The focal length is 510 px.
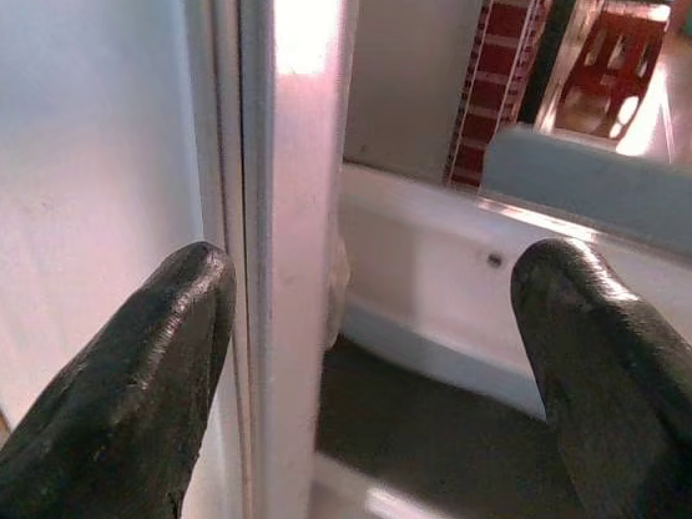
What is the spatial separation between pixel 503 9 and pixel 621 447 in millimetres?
718

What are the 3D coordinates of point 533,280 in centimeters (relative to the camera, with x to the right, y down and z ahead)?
(3.4, 0.4, 9.3)

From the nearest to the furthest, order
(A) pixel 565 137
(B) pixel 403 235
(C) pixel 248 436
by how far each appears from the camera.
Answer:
1. (C) pixel 248 436
2. (B) pixel 403 235
3. (A) pixel 565 137

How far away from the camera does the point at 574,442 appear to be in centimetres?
7.7

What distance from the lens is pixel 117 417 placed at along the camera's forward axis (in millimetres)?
57

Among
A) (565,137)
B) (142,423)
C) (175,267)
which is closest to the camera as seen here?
(142,423)

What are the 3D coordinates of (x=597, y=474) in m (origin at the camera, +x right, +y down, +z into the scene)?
(0.035, 0.030, 0.071)

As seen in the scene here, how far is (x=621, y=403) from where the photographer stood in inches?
2.57

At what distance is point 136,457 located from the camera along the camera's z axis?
60 mm

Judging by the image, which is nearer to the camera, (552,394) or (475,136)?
(552,394)

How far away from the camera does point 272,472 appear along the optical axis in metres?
0.232

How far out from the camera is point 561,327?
0.268 feet

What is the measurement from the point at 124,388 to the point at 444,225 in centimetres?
21.7

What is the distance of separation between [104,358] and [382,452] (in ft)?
1.627

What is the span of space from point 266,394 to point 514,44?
0.663 metres

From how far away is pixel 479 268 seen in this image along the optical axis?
10.99 inches

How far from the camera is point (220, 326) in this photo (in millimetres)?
91

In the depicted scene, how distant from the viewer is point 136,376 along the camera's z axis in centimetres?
6.1

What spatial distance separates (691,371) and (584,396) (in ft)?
0.053

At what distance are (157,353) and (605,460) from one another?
2.41 inches

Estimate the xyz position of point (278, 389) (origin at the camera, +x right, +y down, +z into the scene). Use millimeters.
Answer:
(-26, 50, 193)

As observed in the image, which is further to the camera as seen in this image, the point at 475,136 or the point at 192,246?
the point at 475,136

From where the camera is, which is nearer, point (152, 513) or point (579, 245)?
point (152, 513)
